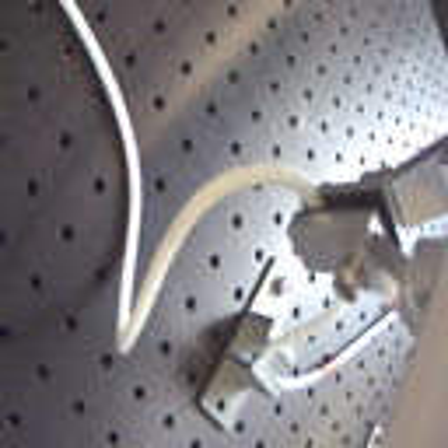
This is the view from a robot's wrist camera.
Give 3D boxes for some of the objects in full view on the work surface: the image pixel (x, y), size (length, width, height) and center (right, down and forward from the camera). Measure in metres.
1. gray metal bracket: [239, 372], [0.104, 0.032, 0.029], [0.028, 0.054, 0.230] m

